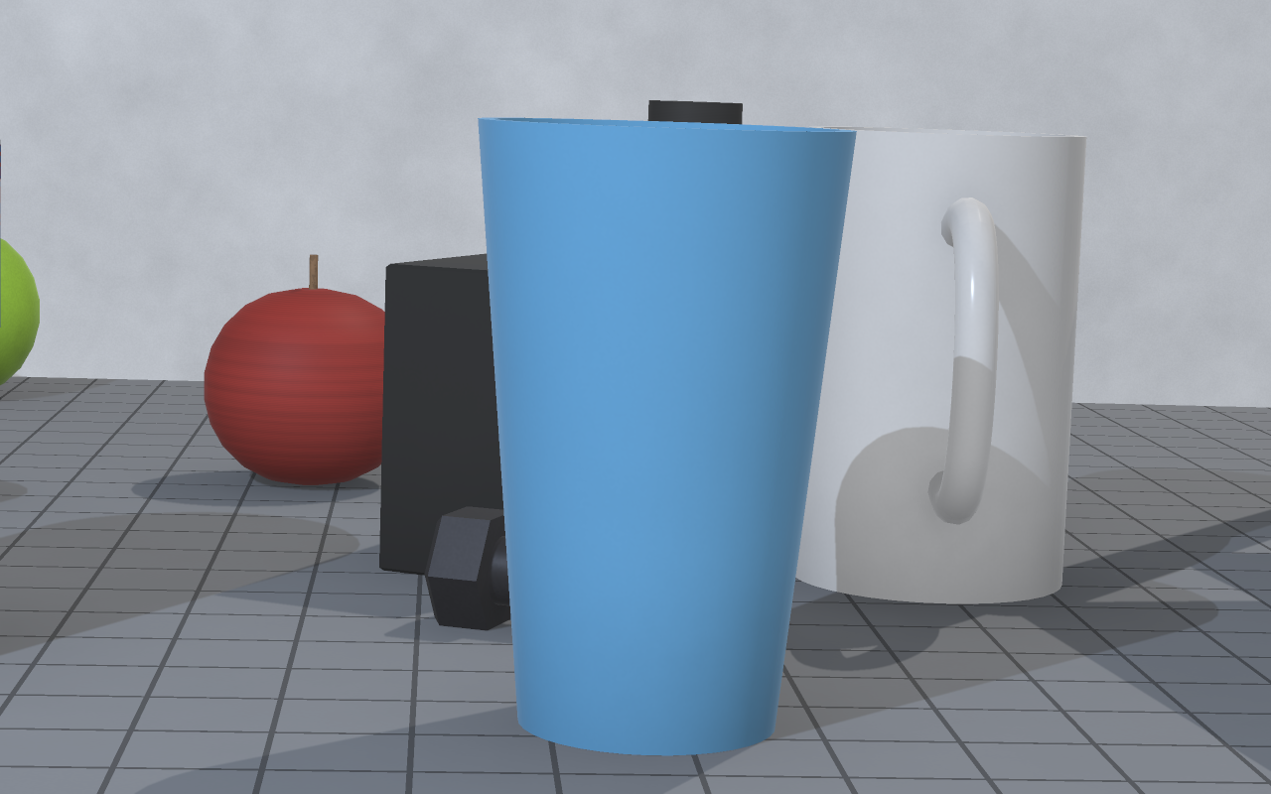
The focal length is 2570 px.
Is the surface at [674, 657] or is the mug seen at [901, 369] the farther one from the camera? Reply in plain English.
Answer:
The farther one is the mug seen at [901, 369].
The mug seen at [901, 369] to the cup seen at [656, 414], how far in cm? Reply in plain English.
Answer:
About 16.9 cm apart.
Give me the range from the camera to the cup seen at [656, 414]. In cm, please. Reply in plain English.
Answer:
The depth is 45.7 cm.
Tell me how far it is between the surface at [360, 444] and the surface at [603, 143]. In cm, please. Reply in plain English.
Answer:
Somewhere around 30.9 cm.
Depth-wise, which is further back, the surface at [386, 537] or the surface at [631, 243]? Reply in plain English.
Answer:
The surface at [386, 537] is more distant.
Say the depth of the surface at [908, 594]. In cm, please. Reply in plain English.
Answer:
61.9 cm from the camera.
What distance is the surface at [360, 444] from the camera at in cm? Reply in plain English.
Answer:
I'd say 74.3 cm.
